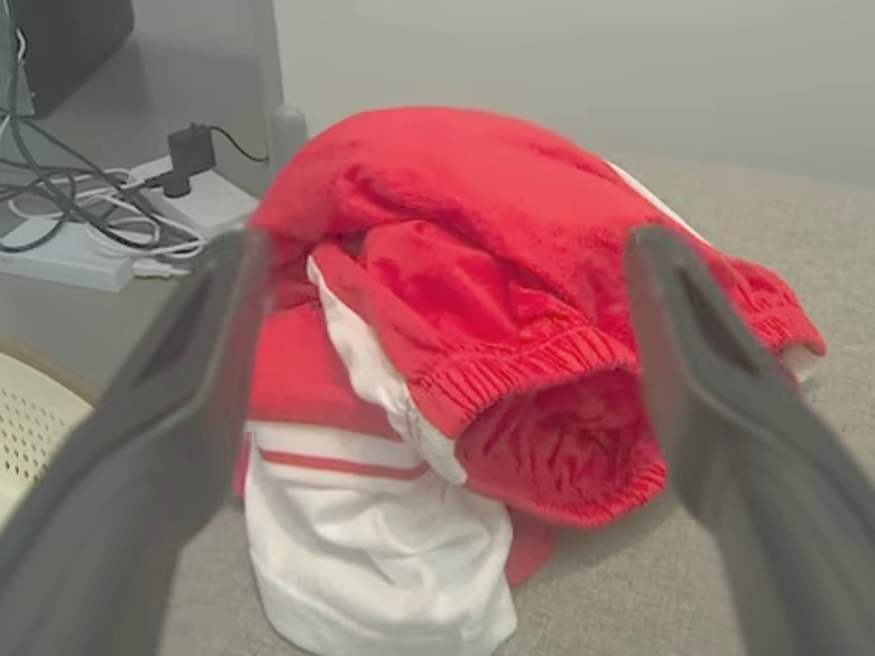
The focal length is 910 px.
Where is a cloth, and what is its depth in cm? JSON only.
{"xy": [447, 416], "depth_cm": 22.9}
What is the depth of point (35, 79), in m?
1.522
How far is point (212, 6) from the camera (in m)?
2.144
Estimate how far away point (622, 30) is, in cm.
79.5
